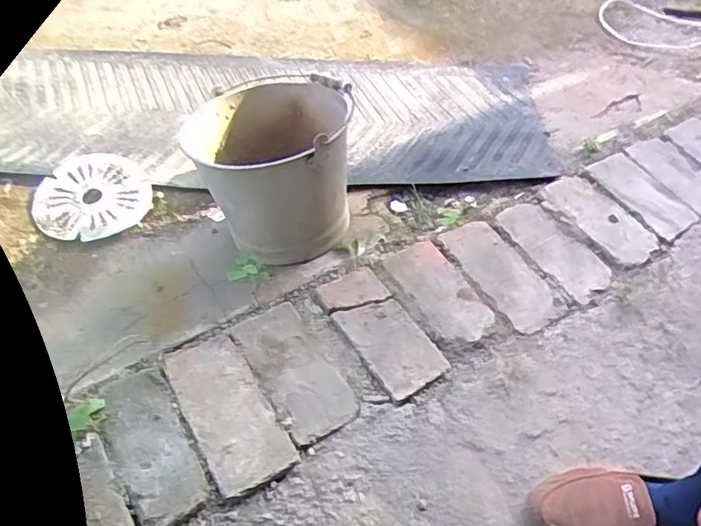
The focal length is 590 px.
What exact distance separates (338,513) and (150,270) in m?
0.588

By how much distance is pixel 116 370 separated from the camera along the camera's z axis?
0.930 meters

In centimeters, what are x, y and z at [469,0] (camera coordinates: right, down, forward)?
(35.9, -79.0, 178.5)

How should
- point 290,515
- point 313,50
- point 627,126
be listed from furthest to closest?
point 313,50
point 627,126
point 290,515

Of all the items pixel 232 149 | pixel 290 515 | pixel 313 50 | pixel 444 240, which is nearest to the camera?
pixel 290 515

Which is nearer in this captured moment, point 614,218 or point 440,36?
point 614,218

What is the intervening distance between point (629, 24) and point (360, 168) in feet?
3.210

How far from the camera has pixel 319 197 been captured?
3.360 feet

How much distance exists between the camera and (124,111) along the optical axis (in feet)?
4.803

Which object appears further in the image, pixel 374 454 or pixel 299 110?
pixel 299 110

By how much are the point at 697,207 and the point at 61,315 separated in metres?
1.190

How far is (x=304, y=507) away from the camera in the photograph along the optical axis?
77.8 centimetres

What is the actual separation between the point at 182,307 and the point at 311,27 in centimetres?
107.5

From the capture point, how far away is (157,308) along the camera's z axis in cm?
104.8

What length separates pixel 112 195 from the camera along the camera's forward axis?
1.238m

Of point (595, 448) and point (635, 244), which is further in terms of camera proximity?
point (635, 244)

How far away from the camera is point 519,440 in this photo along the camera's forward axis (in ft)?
2.753

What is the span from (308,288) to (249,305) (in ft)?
0.342

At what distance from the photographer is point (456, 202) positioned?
47.13 inches

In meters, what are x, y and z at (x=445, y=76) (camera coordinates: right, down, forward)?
(0.247, -0.487, 1.549)

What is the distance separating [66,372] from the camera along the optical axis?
0.949 metres

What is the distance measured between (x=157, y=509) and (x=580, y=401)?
611 millimetres

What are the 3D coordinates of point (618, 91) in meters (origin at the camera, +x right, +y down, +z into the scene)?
(0.655, -0.419, 1.448)
